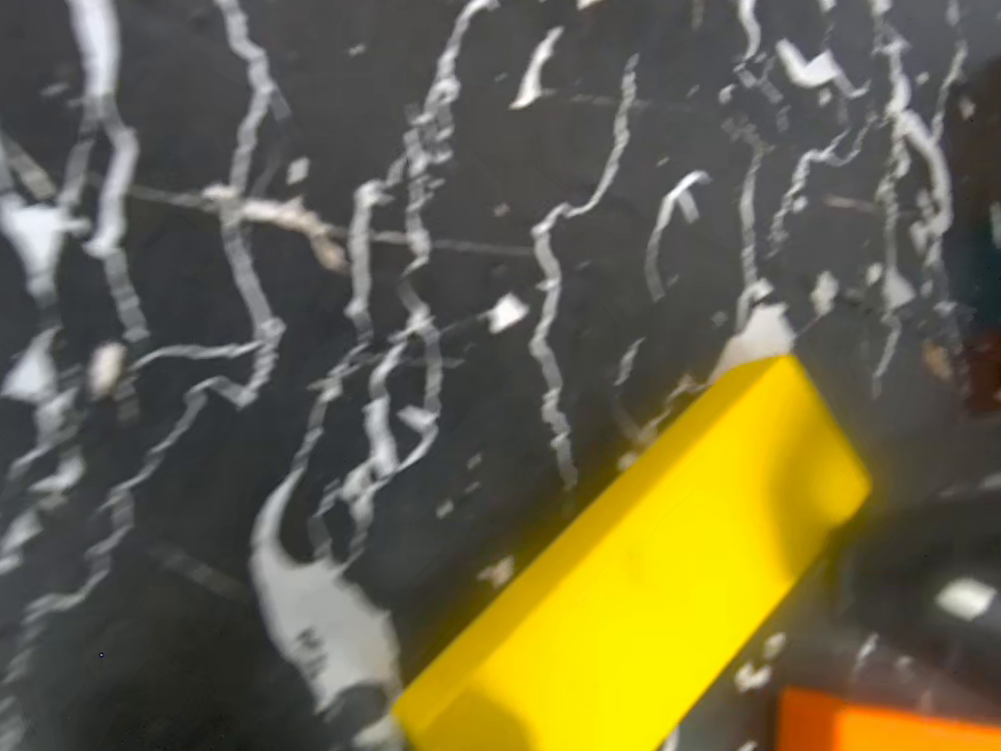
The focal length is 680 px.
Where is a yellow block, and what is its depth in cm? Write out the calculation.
Location: (575, 673)
Opposite edges: (569, 528), (716, 676)
Size in the image = √((716 - 569)² + (676 - 528)²) = 209 px
Real size ≈ 3.1 cm
Distance = focal length × real size / size in the image = 680 × 3.1 / 209 = 10.1 cm
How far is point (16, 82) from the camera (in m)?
0.102
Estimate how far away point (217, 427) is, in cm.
10.5
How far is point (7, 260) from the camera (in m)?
0.099
